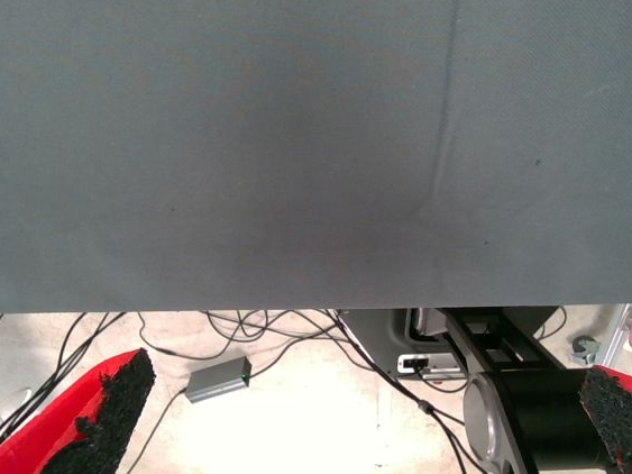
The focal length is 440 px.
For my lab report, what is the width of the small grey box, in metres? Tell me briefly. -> Around 0.10 metres across.
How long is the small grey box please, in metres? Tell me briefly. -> About 0.24 metres.
